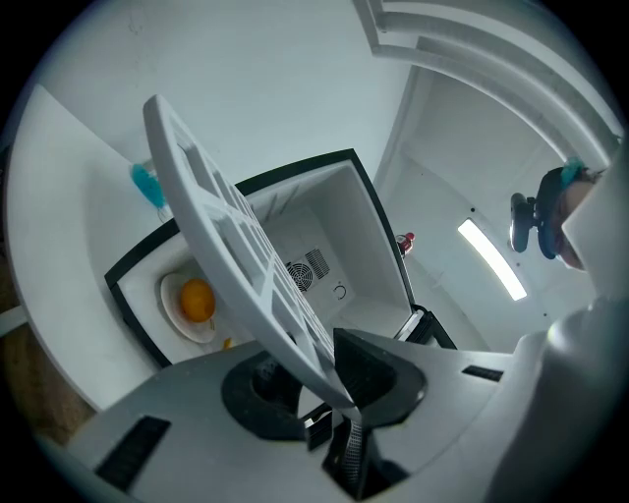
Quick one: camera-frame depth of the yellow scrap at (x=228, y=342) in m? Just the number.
0.276
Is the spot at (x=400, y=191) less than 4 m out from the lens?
Yes.
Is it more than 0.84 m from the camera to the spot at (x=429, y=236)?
Yes.
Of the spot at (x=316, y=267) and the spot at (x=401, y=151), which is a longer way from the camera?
spot at (x=401, y=151)
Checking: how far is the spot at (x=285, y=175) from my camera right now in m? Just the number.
0.194
